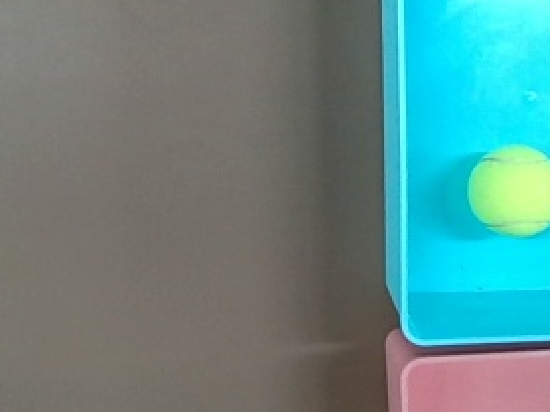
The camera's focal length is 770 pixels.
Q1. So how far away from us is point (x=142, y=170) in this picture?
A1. 0.595 m.

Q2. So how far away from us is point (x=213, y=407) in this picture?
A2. 0.622 m.

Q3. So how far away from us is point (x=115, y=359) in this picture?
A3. 0.613 m.

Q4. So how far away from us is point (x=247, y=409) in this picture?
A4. 0.624 m.

